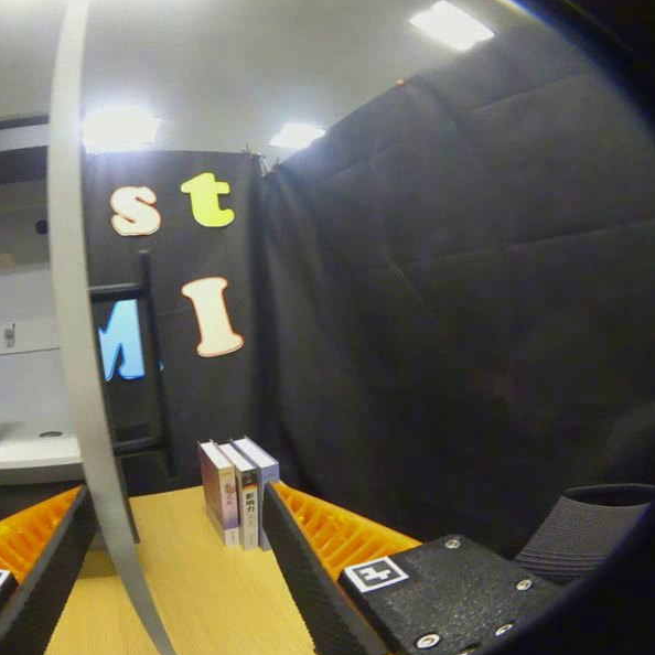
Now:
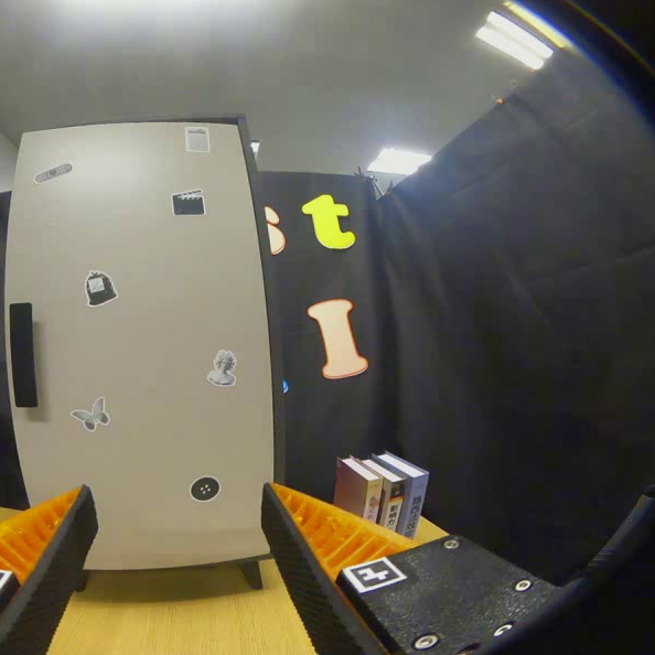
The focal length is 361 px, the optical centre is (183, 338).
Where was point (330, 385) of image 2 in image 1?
[205, 363]
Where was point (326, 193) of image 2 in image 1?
[209, 171]
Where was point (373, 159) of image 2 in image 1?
[274, 133]
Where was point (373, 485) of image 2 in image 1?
[225, 473]
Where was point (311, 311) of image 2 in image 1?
[185, 290]
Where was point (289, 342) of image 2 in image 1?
[161, 321]
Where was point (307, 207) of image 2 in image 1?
[186, 186]
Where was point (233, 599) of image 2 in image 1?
[109, 581]
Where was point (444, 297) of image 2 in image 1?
[321, 275]
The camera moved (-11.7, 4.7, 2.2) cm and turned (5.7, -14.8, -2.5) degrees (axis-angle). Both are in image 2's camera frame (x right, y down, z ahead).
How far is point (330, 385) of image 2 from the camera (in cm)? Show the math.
Match in image 1: (205, 363)
Lens distortion: too large to triangulate
Depth by eye ≈ 111.5 cm
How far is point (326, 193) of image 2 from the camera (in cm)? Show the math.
Match in image 1: (209, 171)
Lens distortion: too large to triangulate
Depth by eye ≈ 129.2 cm
